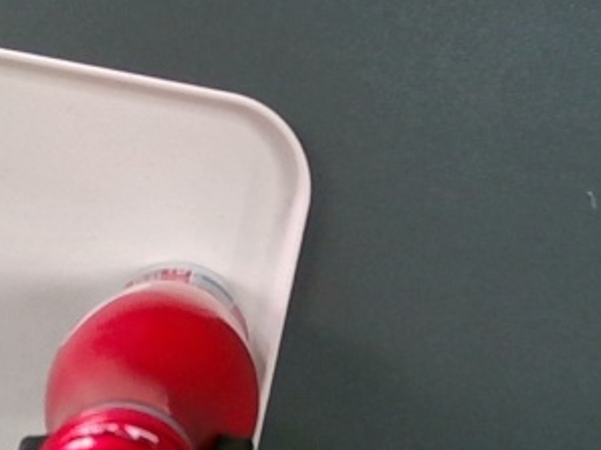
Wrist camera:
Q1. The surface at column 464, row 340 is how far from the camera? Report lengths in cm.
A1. 31.8

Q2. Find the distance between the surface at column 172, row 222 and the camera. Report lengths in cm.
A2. 29.5

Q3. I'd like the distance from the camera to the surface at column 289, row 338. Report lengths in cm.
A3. 30.8

